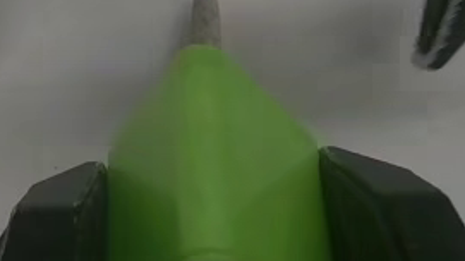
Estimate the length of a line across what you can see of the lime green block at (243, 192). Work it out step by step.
Physical size ≈ 2.8 cm
Edges: (109, 197), (320, 190)
Size in the image = √((320 - 109)² + (197 - 190)²) = 211 px
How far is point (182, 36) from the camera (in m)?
0.119
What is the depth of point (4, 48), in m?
0.122
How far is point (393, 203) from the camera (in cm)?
7.3
